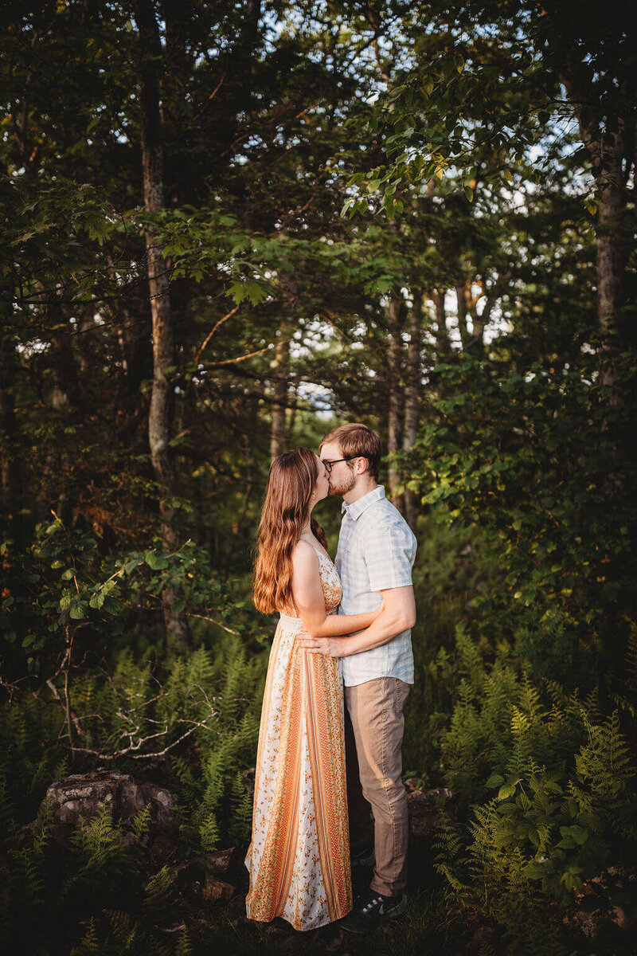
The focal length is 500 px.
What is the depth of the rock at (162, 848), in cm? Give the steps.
Endpoints: (168, 837), (156, 862)
Physical size: about 17.8 cm
Size in pixels = sqrt((168 - 156)^2 + (862 - 837)^2) = 28 px
Depth = focal length * physical size / size in pixels = 500 * 17.8 / 28 = 317.9 cm
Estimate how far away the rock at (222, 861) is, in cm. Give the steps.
Endpoints: (207, 857), (231, 857)
Physical size: about 14.6 cm
Size in pixels = 231 - 207 = 24 px
Depth = focal length * physical size / size in pixels = 500 * 14.6 / 24 = 304.2 cm
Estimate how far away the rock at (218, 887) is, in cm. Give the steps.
Endpoints: (202, 888), (234, 888)
Physical size: about 19.0 cm
Size in pixels = 234 - 202 = 32 px
Depth = focal length * physical size / size in pixels = 500 * 19.0 / 32 = 296.9 cm
